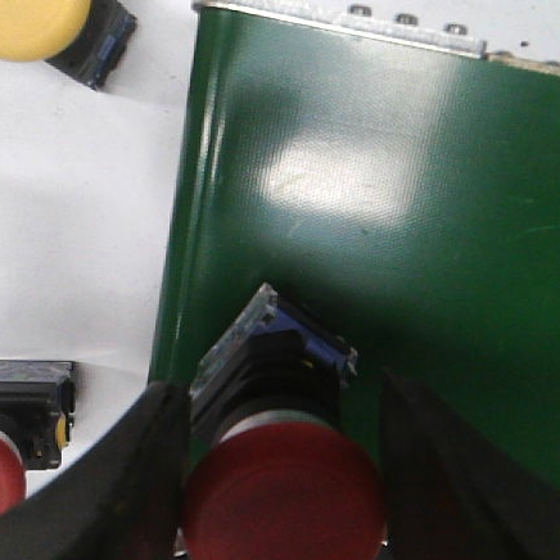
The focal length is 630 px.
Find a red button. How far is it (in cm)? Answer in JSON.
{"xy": [283, 525], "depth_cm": 11.1}
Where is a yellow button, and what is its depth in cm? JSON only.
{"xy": [22, 31], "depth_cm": 16.4}
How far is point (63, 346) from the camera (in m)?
0.255
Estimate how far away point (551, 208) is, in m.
0.187
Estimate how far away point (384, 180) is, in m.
0.182
